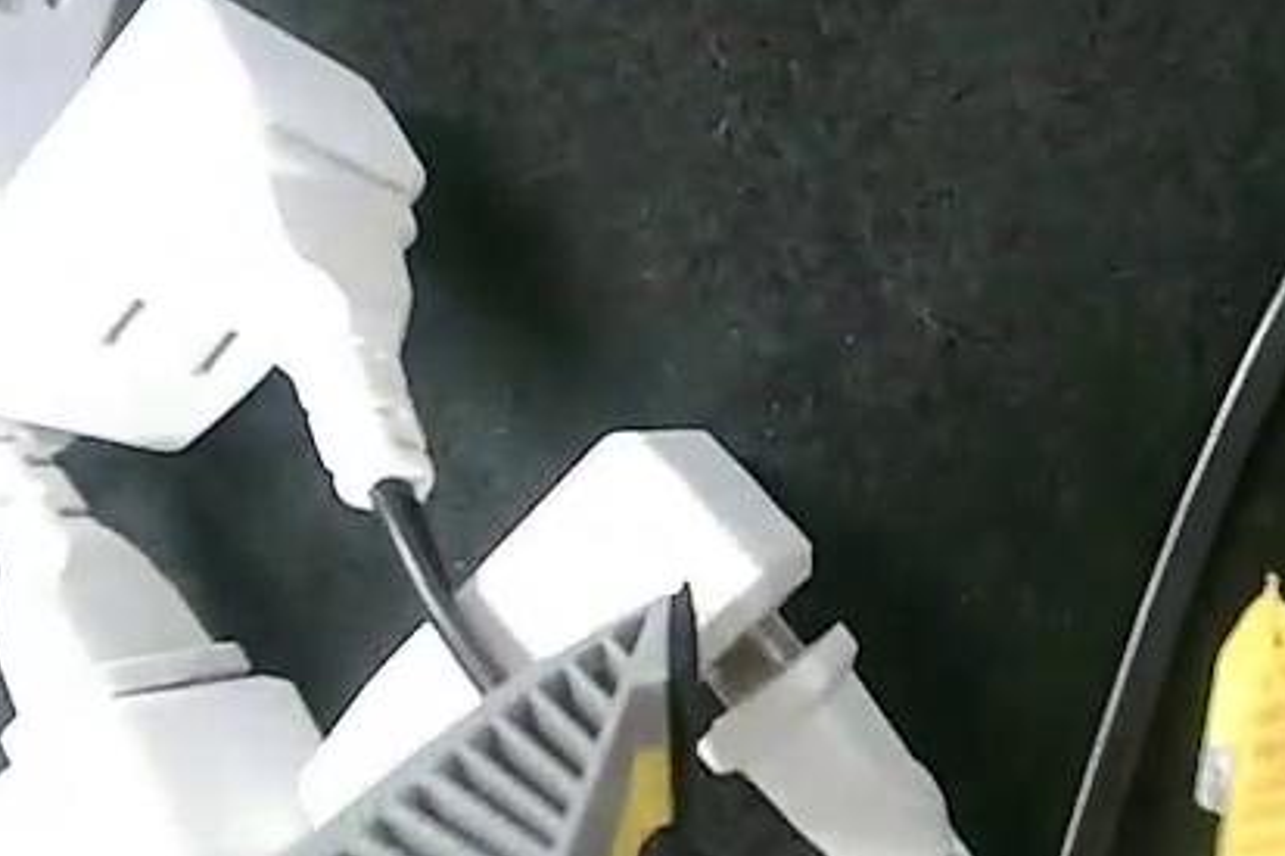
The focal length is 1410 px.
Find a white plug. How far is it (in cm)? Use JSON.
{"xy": [210, 216], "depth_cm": 14.3}
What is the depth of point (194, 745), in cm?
14.0
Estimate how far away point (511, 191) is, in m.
0.165
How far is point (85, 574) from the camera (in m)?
0.148
